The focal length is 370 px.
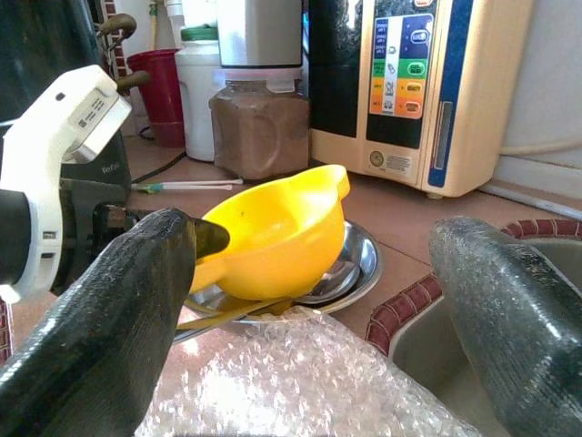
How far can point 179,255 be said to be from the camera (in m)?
0.09

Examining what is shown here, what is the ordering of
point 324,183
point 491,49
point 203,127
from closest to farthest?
point 324,183
point 491,49
point 203,127

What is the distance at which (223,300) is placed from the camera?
0.24 m

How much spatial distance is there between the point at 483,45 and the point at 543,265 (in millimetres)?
336

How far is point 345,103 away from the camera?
453 millimetres

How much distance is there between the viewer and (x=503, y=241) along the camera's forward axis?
0.254 feet

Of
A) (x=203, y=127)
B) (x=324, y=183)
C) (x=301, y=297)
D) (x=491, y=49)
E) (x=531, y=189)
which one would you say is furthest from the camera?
(x=203, y=127)

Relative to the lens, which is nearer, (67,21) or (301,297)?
(301,297)

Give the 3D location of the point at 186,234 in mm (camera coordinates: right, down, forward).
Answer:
(-26, 5, 91)

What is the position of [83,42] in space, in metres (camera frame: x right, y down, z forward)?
(-0.202, -0.168, 0.357)

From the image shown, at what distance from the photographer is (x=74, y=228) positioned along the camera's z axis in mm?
171

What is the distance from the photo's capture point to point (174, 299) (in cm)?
8.2

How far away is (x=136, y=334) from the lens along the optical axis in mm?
63

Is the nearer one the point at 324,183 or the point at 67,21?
the point at 324,183

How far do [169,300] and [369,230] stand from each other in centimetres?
30.6

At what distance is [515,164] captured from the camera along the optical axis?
47.0 cm

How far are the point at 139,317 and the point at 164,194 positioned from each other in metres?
0.43

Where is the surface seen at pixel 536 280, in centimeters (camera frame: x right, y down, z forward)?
(4.5, 1.2, 6.5)

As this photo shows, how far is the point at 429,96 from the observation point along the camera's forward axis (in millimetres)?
370

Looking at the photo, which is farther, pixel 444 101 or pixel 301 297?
pixel 444 101

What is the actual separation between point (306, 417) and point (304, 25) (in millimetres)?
473

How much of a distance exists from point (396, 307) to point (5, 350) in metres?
0.26

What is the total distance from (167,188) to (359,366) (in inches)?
14.95
